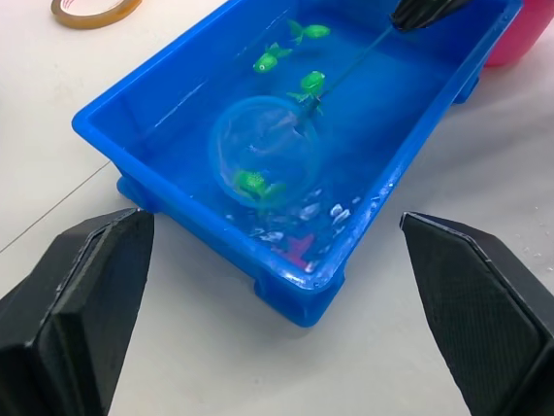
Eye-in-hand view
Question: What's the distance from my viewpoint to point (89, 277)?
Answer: Somewhere near 6.1 cm.

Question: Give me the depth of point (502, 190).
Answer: I'd say 26.2 cm.

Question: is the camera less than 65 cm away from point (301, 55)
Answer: yep

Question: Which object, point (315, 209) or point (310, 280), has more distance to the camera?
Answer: My answer is point (315, 209).

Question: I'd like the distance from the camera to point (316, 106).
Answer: It's roughly 28.9 cm from the lens.

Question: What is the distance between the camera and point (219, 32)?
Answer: Its depth is about 27.8 cm.

